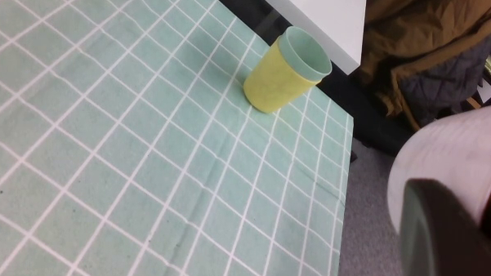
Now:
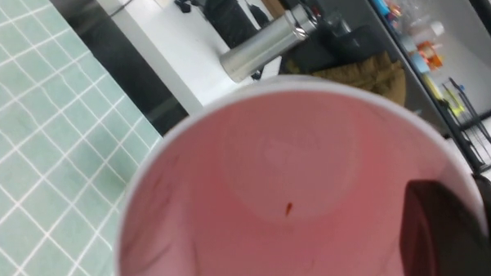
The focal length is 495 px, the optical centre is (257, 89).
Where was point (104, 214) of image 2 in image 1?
[215, 102]
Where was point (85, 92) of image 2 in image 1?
[179, 0]
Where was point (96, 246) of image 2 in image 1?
[213, 128]
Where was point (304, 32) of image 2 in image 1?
out of view
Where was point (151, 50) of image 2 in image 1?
out of view
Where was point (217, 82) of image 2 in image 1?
out of view
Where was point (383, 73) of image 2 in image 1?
out of view
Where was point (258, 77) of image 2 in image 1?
out of view
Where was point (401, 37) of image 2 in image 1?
out of view
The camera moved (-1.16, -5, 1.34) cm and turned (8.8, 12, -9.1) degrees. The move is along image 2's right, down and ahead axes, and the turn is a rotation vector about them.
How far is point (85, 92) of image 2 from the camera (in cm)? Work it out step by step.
Same point in image 1: (179, 0)
Lens distortion: small
Corrected for the turn = (179, 0) rotated by (-8.8, -12, 9.1) degrees = (80, 54)
Parallax in y = 54 - 92 = -38 px
Pixels from centre = 54 - 89 = -35 px
Depth = (focal length · move down - pixels from centre · move ahead) / parallax = (495 · (-5) - (-35) · 1.34) / (-38) = (-2475 - (-46.9)) / (-38) = -2428.1 / (-38) = 63.9 cm
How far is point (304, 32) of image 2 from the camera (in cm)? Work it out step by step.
Same point in image 1: out of view, so can't triangulate
Depth by eye ≈ 113.3 cm
